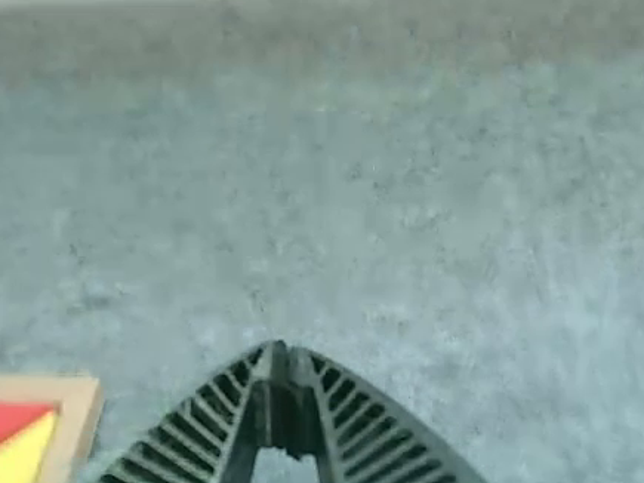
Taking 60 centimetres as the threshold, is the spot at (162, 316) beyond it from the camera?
no
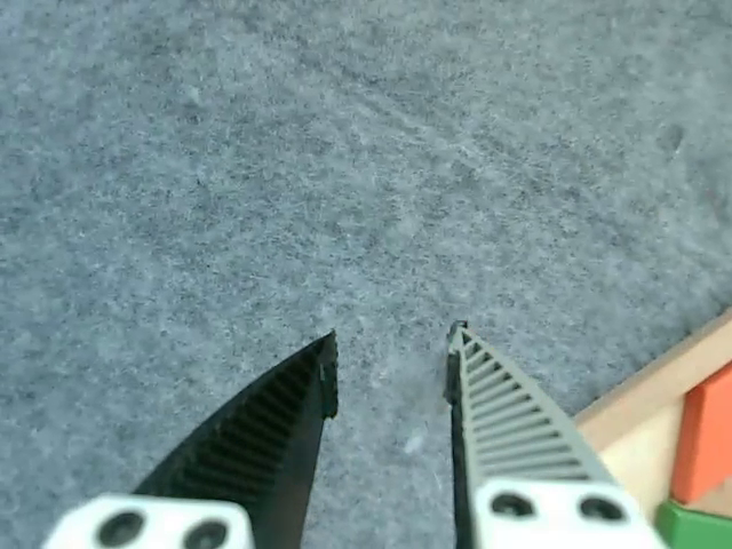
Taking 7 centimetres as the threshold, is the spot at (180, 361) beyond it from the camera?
yes
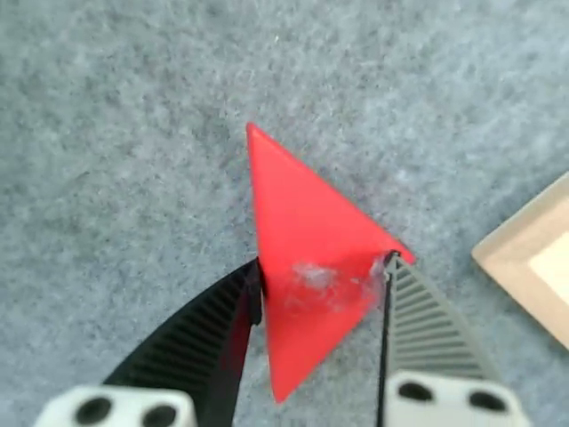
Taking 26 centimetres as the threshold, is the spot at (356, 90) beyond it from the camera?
no
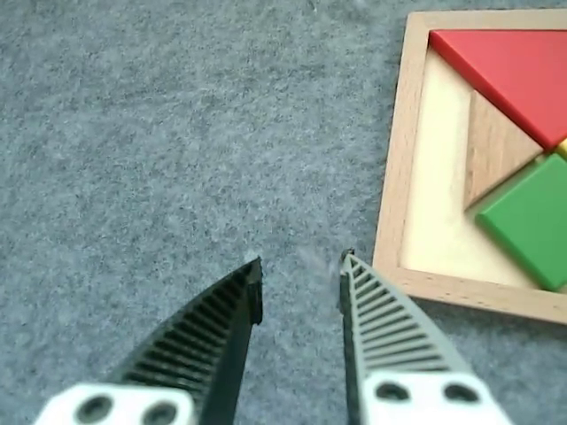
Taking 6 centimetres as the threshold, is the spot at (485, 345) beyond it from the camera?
yes
